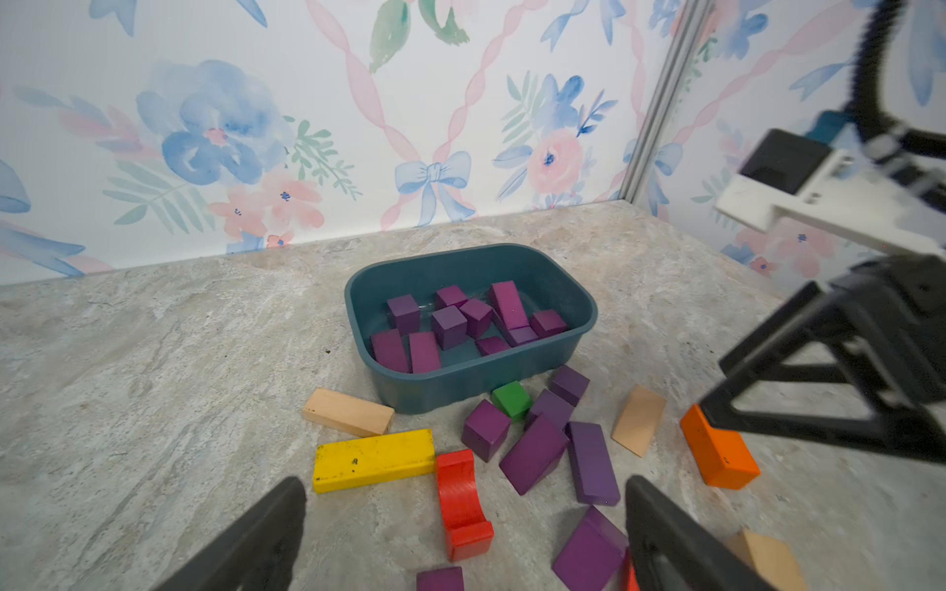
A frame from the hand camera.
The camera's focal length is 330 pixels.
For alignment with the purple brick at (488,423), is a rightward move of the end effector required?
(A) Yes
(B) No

A

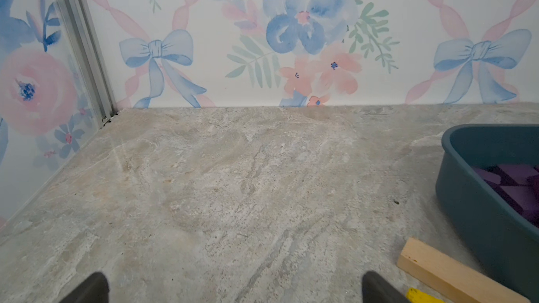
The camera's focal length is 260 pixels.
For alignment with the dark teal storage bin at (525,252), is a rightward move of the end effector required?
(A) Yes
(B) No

A

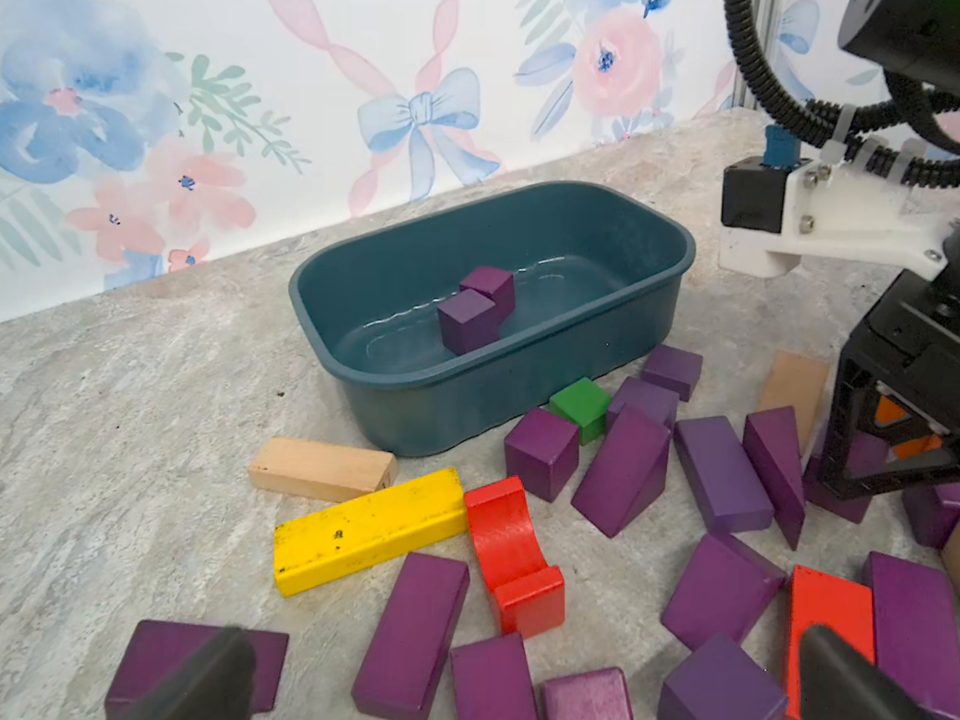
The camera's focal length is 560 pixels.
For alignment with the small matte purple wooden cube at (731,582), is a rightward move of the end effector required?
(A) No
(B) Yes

B

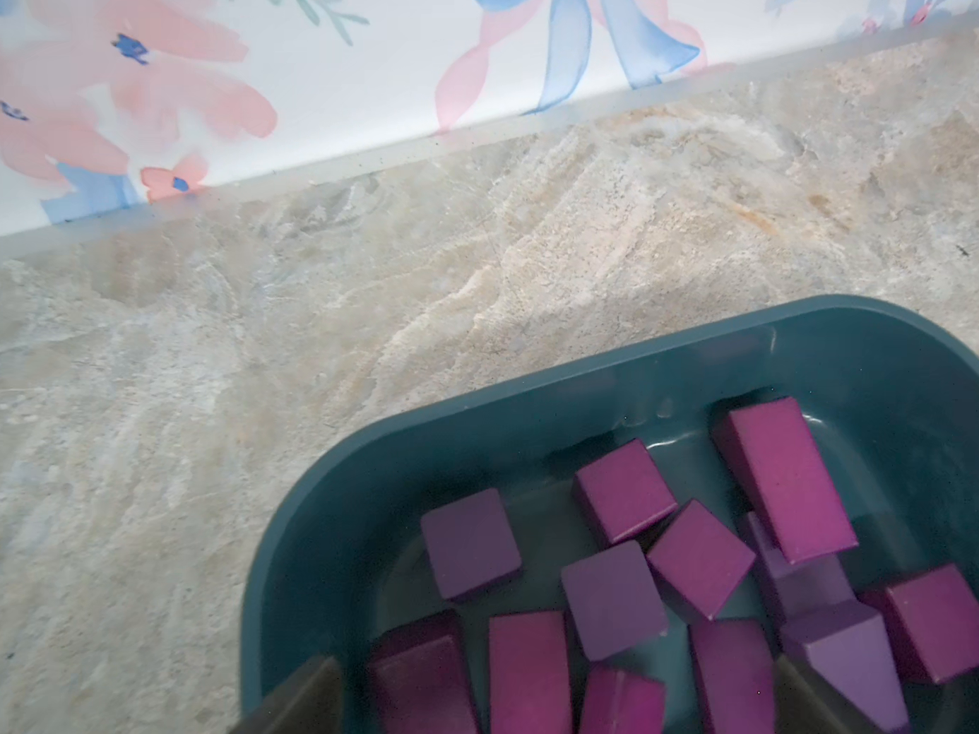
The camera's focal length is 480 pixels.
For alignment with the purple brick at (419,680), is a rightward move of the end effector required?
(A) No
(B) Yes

A

